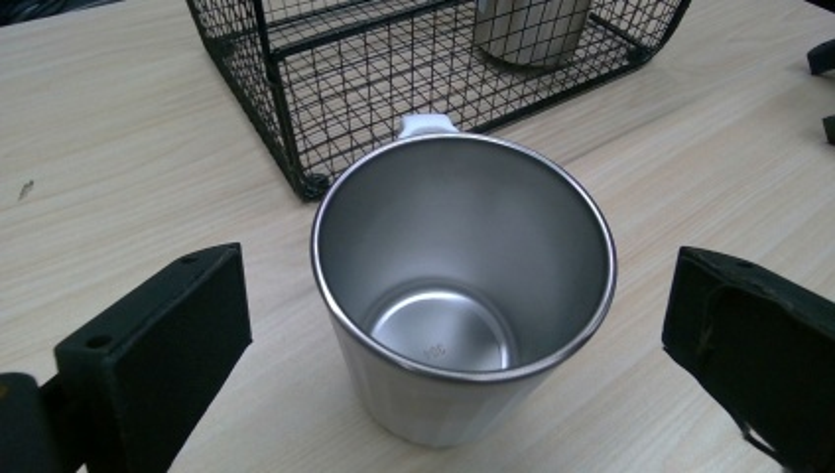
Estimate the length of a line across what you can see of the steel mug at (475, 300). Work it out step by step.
Real span: about 7.7 cm
Edge pixels: (352, 168), (546, 376)
Span in the image = sqrt((546 - 352)^2 + (376 - 168)^2) = 284 px
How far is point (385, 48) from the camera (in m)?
0.357
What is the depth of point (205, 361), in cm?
7.2
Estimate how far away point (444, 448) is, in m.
0.177
